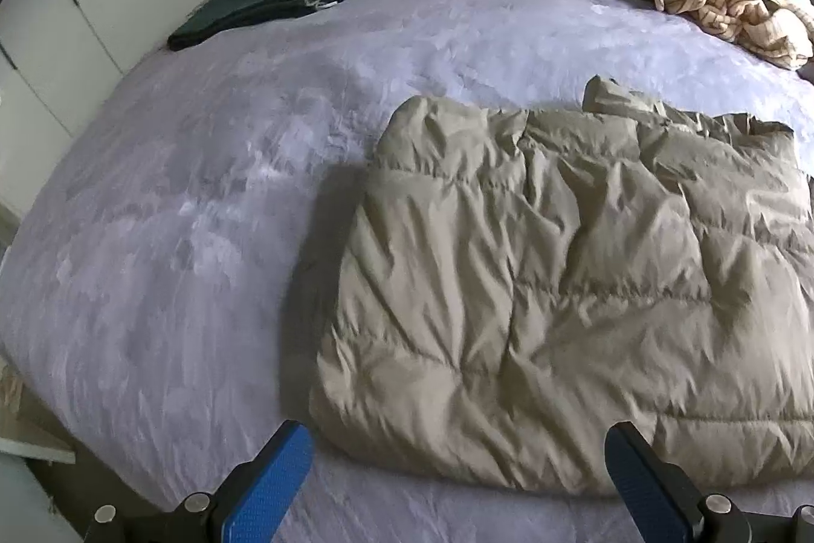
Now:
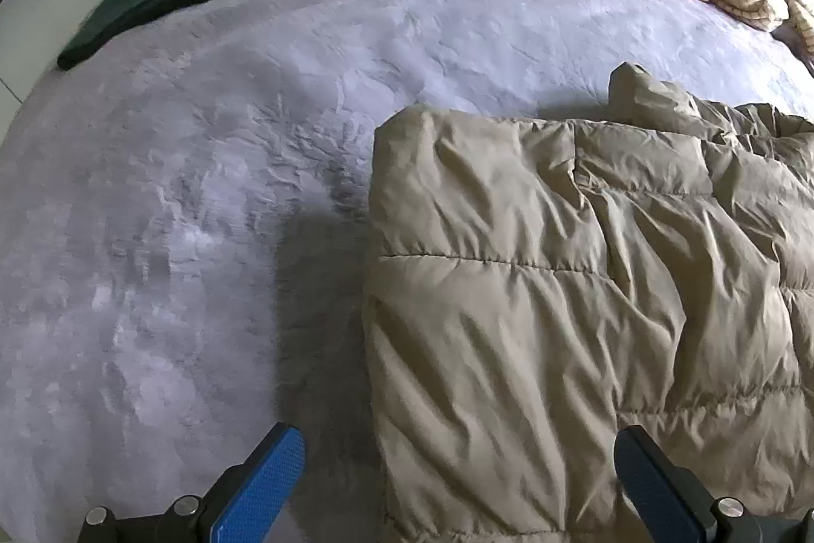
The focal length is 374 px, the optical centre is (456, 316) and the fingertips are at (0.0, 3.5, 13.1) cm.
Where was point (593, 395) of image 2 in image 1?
[491, 261]
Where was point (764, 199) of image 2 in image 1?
[688, 161]
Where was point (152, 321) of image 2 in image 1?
[224, 215]
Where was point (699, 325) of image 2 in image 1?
[589, 227]
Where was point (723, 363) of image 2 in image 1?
[609, 256]
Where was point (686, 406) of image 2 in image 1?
[577, 291]
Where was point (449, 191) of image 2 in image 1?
[424, 138]
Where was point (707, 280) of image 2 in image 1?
[602, 199]
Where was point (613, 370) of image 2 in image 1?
[509, 246]
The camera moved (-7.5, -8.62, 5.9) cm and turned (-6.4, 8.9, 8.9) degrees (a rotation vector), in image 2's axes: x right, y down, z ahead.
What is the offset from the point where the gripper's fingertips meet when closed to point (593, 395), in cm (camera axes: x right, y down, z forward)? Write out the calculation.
Same point in image 1: (491, 261)
Lens distortion: small
Corrected for the turn = (491, 261) rotated by (6.4, -8.9, -8.9) degrees = (421, 217)
Disparity in y = 217 - 395 = -178 px
Pixels from centre = 217 - 316 = -99 px
Depth = (focal length * move down - pixels from centre * move ahead) / disparity = (374 * (-8.62) - (-99) * 5.9) / (-178) = (-3223.88 - (-584.1)) / (-178) = -2639.78 / (-178) = 14.8 cm
Right of the camera ~ 5.8 cm
Down from the camera ~ 3.3 cm
Offset = (right, down, depth) - fingertips = (5.8, 3.3, 14.8) - (0.0, 3.5, 13.1) = (5.8, -0.2, 1.7) cm
Between the fingers? no
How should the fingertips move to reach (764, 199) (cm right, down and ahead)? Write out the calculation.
Same point in image 1: (688, 161)
Lens distortion: too large to triangulate
Depth by eye ~ 15.6 cm
Right of the camera ~ 18.1 cm
Down from the camera ~ -6.9 cm
Offset = (right, down, depth) - fingertips = (18.1, -6.9, 15.6) - (0.0, 3.5, 13.1) = (18.1, -10.4, 2.5) cm
Between the fingers? no
